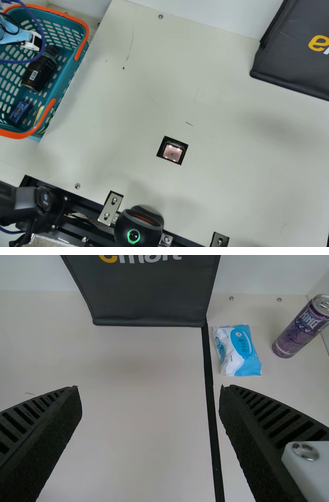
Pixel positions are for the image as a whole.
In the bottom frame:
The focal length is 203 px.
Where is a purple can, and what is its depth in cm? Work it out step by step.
Position in the image: (302, 328)
Endpoints: (294, 318), (315, 336)
Size in pixels = √((315 − 294)² + (336 − 318)²) = 28 px
Actual size ≈ 5.6 cm
Distance from the camera = focal length × actual size / size in pixels = 203 × 5.6 / 28 = 40.6 cm
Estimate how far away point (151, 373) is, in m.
0.480
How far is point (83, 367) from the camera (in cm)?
48.6
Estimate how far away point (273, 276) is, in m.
0.550
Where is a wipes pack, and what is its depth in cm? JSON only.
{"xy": [239, 350], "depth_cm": 44.5}
